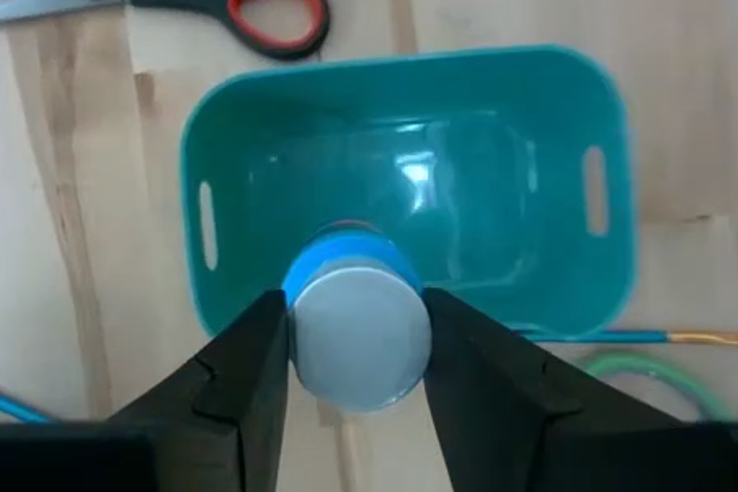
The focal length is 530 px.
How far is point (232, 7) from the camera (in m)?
0.235
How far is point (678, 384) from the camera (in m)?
0.239
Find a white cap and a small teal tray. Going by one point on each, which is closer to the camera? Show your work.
White cap: at (356, 334), depth ≈ 9.5 cm
Small teal tray: at (255, 131), depth ≈ 22.4 cm
Compare the depths: 9.5 < 22.4
Closer: white cap
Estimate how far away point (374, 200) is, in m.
0.240
